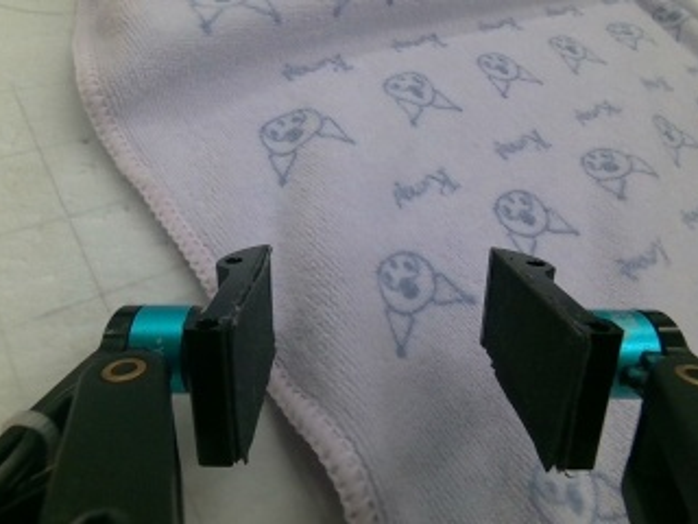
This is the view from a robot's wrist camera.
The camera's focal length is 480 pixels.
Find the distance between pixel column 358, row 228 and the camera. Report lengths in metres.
Roughly 0.120 metres.
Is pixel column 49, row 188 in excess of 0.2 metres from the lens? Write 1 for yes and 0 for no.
0
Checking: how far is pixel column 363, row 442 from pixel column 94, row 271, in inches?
Roughly 2.8 inches.
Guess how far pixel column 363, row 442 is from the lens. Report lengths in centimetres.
Roughly 8.8 centimetres.
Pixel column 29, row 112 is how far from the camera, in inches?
Roughly 5.0 inches.
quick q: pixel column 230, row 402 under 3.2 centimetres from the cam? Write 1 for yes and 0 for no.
0
